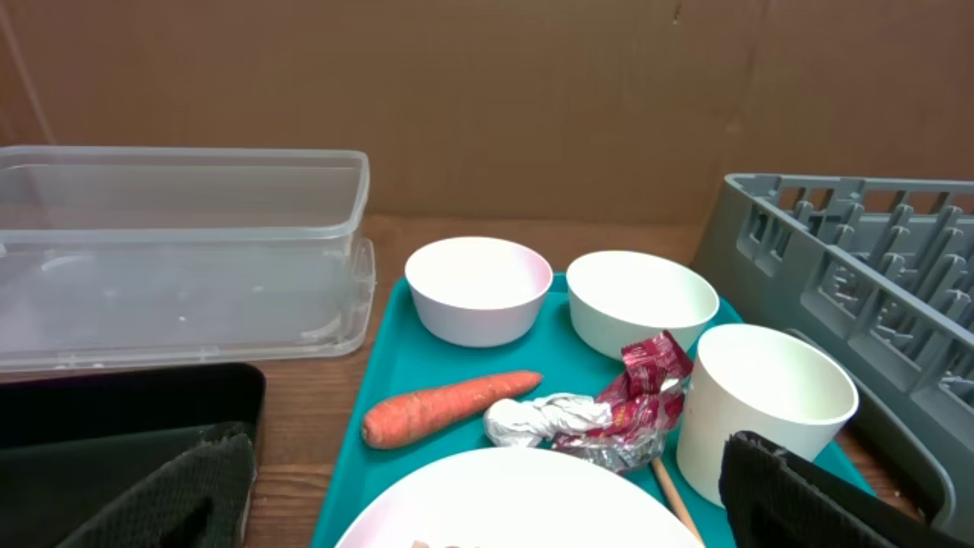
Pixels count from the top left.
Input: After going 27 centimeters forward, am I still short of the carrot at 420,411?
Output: no
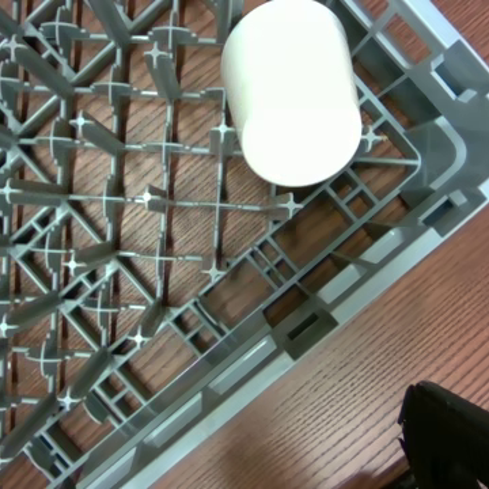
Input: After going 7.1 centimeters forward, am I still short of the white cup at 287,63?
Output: yes
